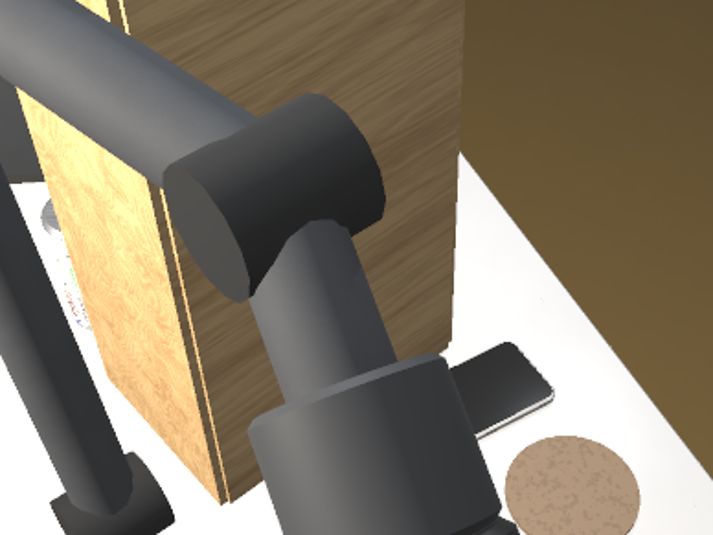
Is the distance from the camera to the coaster @ (572, 495) greater than the distance to pixel (397, 447)?
A) Yes B) No

A) Yes

Camera distance of pixel (671, 412)?
A) 162.5 in B) 77.8 in C) 339.3 in D) 37.2 in

B) 77.8 in

Distance between pixel (65, 32) and pixel (397, 447) please
A) 12.9 in B) 7.6 in

B) 7.6 in

What's the 3D distance the coaster @ (572, 495) to pixel (368, 243)?
A) 9.9 in B) 16.9 in C) 28.8 in

A) 9.9 in

Who's farther from the camera here, pixel (65, 32) or pixel (644, 359)?
A) pixel (65, 32) B) pixel (644, 359)

B) pixel (644, 359)

Which sits further from the lens, pixel (669, 412) or pixel (368, 243)?
A) pixel (669, 412) B) pixel (368, 243)

A) pixel (669, 412)

camera to pixel (612, 458) distance pls
A) 10.2 in B) 35.5 in C) 5.5 in D) 19.0 in

B) 35.5 in

